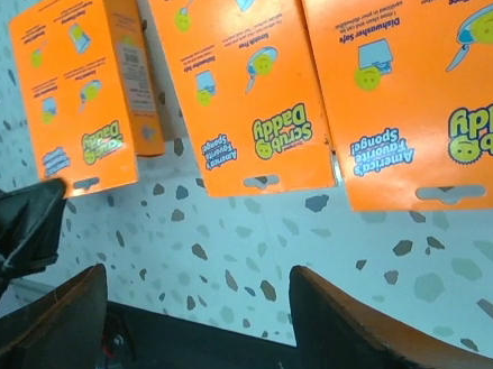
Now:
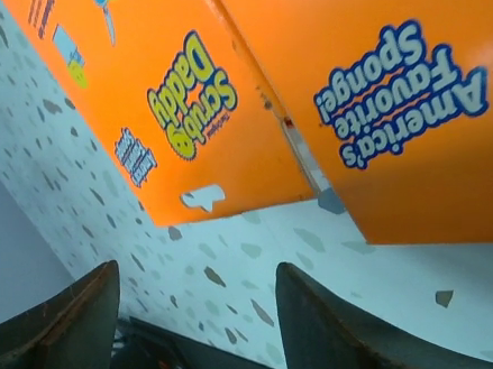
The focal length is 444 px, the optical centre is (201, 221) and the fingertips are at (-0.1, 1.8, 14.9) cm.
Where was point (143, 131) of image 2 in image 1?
[237, 138]
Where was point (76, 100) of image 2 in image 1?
[187, 111]
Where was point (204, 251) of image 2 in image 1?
[200, 231]
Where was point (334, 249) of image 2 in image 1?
[305, 234]
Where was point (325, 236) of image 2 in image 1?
[301, 224]
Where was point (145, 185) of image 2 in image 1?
[216, 169]
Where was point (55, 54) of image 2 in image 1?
[191, 82]
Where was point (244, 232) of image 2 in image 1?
[242, 218]
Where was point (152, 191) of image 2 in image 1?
[220, 173]
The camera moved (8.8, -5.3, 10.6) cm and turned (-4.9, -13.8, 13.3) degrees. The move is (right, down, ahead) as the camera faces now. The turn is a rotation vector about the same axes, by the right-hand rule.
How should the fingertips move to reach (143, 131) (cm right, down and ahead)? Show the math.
In image 1: (237, 138)
Lens distortion: small
With the camera's turn undone = (237, 138) rotated by (4.9, 13.8, -13.3) degrees = (323, 74)
Parallax in x = 323 - 143 = 180 px
Pixels from centre = 323 - 201 = 122 px
Depth = (focal length * move right - pixels from centre * move ahead) / parallax = (444 * 8.8 - 122 * 10.6) / 180 = (3907.2 - 1293.2) / 180 = 2614 / 180 = 14.5 cm
Right of the camera = (x - centre x) * depth / focal length = (143 - 201) * 14.5 / 444 = -1.9 cm
Down from the camera = (y - centre y) * depth / focal length = (131 - 221) * 14.5 / 444 = -2.9 cm
From the fingertips = (right, down, depth) - fingertips = (-1.9, -2.9, 14.5) - (-0.1, 1.8, 14.9) = (-1.8, -4.7, -0.4) cm
Between the fingers? no
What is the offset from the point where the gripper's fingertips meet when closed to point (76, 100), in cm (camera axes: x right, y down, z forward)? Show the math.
In image 1: (187, 111)
Lens distortion: small
With the camera's turn undone = (187, 111) rotated by (4.9, 13.8, -13.3) degrees = (265, 62)
Parallax in x = 265 - 76 = 189 px
Pixels from centre = 265 - 201 = 64 px
Depth = (focal length * move right - pixels from centre * move ahead) / parallax = (444 * 8.8 - 64 * 10.6) / 189 = (3907.2 - 678.4) / 189 = 3228.8 / 189 = 17.1 cm
Right of the camera = (x - centre x) * depth / focal length = (76 - 201) * 17.1 / 444 = -4.8 cm
Down from the camera = (y - centre y) * depth / focal length = (100 - 221) * 17.1 / 444 = -4.7 cm
From the fingertips = (right, down, depth) - fingertips = (-4.8, -4.7, 17.1) - (-0.1, 1.8, 14.9) = (-4.7, -6.5, 2.2) cm
Between the fingers? no
